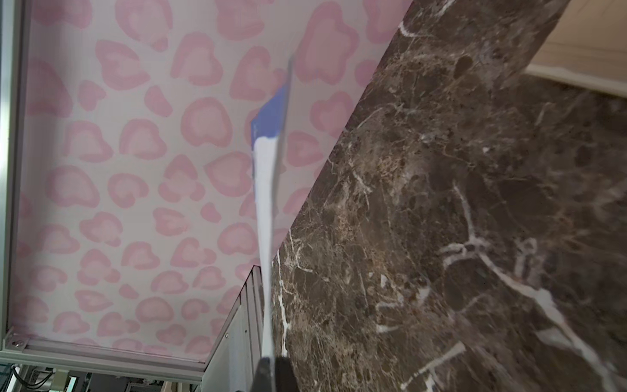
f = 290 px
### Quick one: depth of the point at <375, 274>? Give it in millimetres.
263

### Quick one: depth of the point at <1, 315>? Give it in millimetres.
395

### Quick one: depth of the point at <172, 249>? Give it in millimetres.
470

